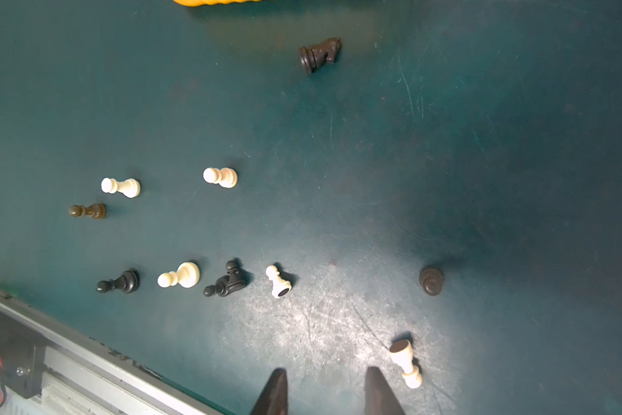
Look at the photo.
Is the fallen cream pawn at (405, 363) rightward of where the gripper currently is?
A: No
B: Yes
B
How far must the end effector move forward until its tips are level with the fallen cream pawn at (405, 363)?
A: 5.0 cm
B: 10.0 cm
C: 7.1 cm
C
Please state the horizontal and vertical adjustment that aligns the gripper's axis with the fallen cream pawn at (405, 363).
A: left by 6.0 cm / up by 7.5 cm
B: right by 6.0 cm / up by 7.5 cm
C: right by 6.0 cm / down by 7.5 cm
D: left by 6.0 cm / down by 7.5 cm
C
